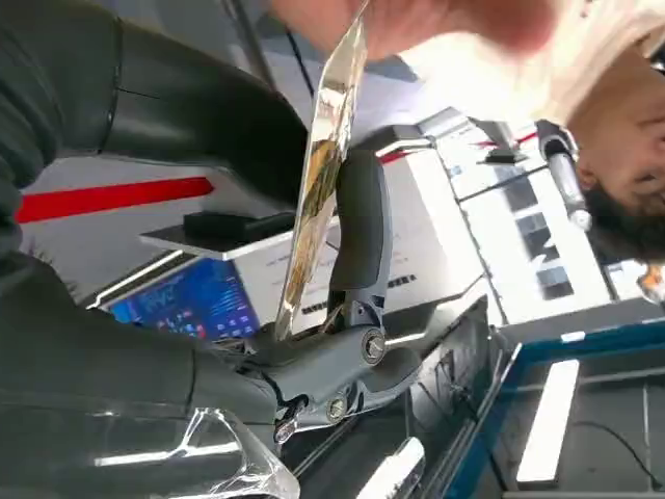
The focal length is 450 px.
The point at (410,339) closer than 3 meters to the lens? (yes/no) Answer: no
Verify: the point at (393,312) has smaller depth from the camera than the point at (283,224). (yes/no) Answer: no
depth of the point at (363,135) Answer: 4.91 meters
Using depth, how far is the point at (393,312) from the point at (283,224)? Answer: 4.53 meters
